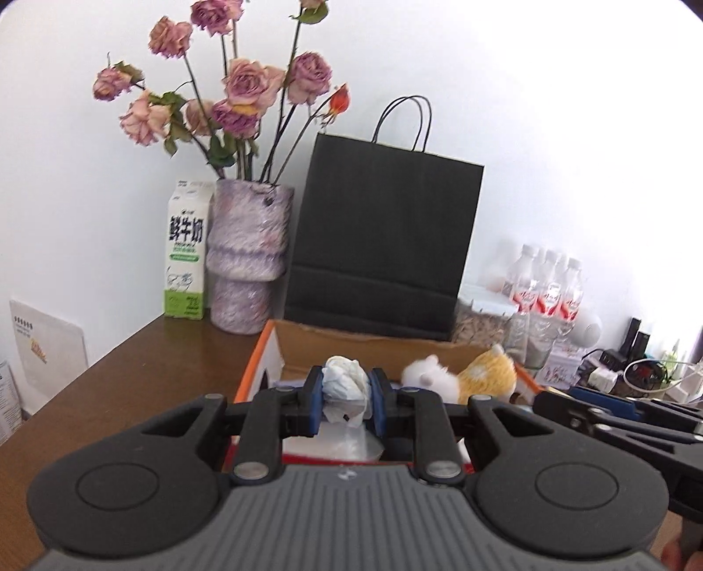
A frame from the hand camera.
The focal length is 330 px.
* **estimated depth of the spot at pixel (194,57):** 476 mm
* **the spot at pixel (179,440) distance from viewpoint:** 65 mm
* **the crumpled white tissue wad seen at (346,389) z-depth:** 131 mm
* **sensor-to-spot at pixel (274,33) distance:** 466 mm
